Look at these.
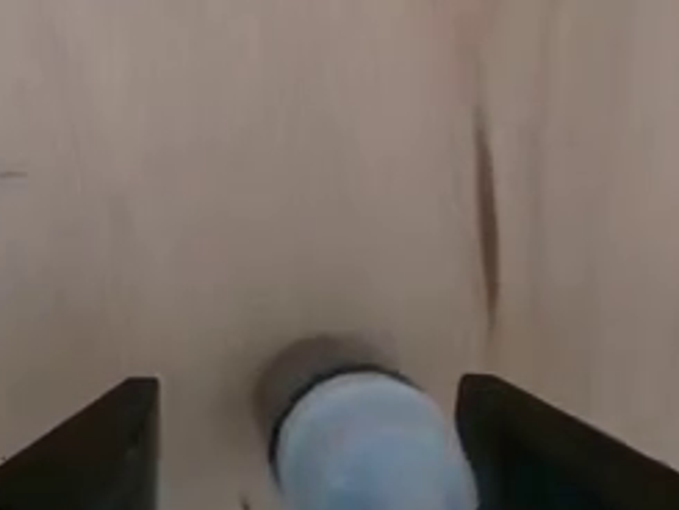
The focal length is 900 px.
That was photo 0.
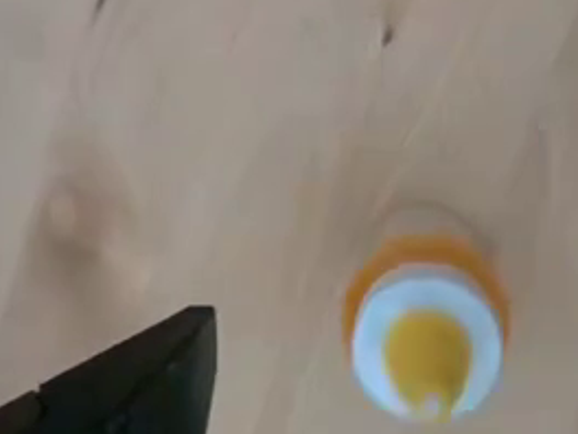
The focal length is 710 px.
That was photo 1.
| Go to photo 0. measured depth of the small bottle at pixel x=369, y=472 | 85 mm |
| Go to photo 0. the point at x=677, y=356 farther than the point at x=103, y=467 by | 51 mm |
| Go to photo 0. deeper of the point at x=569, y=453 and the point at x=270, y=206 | the point at x=270, y=206 |
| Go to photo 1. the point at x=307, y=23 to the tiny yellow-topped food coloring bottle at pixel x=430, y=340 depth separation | 94 mm |
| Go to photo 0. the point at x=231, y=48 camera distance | 114 mm |
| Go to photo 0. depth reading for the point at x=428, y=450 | 86 mm |
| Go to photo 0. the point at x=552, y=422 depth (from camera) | 93 mm |
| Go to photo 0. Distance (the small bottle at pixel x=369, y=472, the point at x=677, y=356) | 60 mm |
